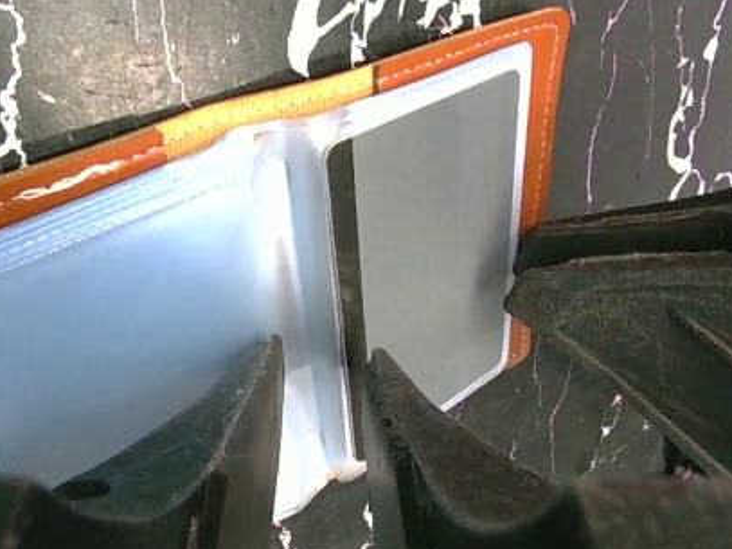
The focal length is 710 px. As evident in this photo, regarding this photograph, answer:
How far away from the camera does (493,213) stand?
171 mm

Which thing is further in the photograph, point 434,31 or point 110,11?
point 434,31

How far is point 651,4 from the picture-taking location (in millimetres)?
192

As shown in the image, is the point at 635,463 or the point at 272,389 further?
the point at 635,463

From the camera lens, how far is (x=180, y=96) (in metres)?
0.117

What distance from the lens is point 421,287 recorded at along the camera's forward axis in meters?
0.164

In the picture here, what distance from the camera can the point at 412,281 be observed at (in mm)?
161

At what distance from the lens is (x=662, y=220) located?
0.175m

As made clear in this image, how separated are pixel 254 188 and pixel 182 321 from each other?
0.027 m

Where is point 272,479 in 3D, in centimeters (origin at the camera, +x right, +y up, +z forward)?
(-1.8, -4.0, 13.5)

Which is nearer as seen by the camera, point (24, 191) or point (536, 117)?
point (24, 191)

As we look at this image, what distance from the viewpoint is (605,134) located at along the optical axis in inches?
8.03

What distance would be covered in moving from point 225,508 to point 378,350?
0.068 metres

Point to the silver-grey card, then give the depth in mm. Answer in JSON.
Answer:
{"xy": [430, 234], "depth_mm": 158}

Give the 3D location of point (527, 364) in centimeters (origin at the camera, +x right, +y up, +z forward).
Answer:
(5.2, -2.9, 23.2)

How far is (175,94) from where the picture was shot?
0.116m

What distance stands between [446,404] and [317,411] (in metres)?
0.046

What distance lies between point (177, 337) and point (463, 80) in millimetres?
78
